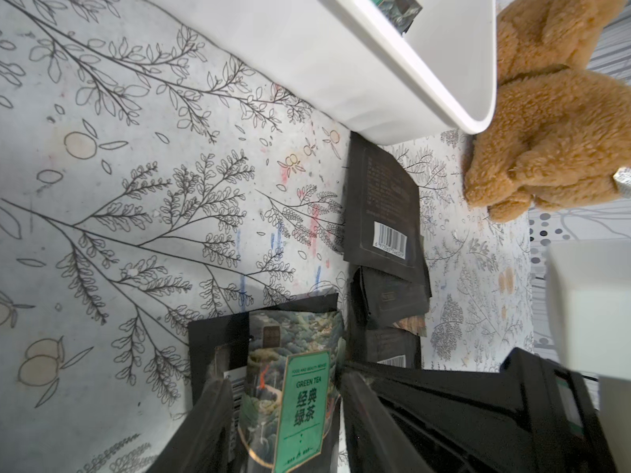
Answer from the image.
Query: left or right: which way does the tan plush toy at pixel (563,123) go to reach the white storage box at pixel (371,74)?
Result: left
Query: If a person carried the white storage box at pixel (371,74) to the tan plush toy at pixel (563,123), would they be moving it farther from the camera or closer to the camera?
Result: farther
